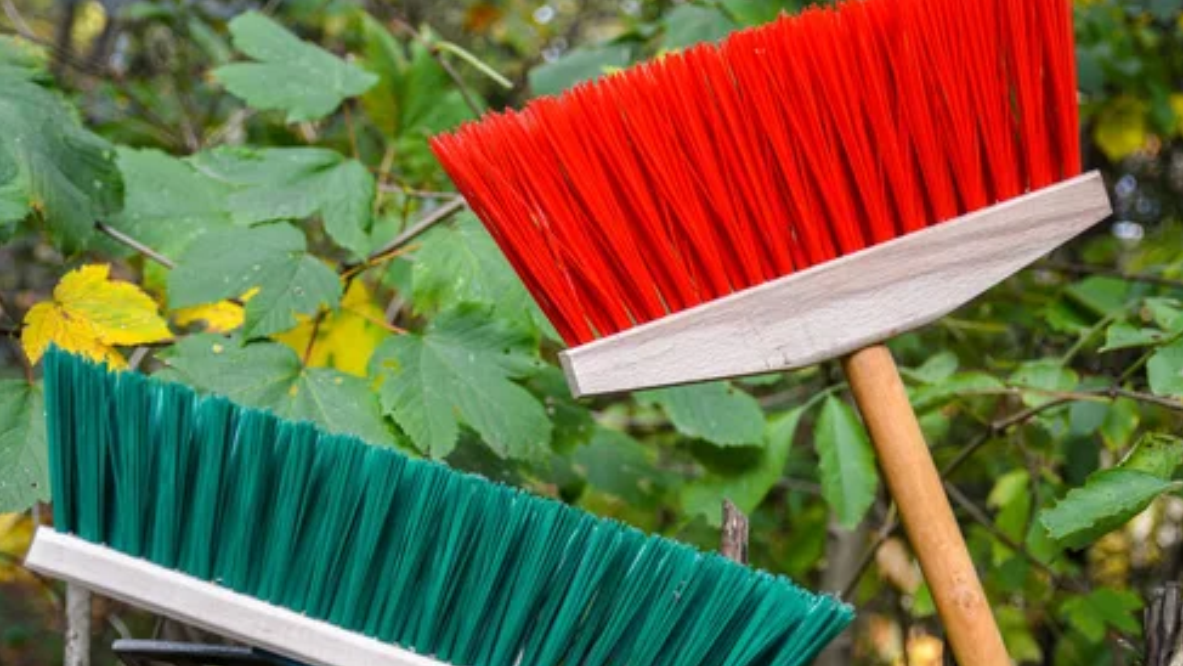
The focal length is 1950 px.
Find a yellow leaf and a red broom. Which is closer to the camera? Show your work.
Yellow leaf: pixel (93, 317), depth ≈ 116.9 cm
Red broom: pixel (812, 227), depth ≈ 104.9 cm
Comparison: 104.9 < 116.9
Answer: red broom
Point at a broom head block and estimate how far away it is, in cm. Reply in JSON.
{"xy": [380, 664], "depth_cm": 97.6}
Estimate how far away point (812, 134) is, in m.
1.052
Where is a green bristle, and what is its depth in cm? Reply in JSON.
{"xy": [423, 555], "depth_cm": 98.5}
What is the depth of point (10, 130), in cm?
119.7
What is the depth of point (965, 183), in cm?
105.8
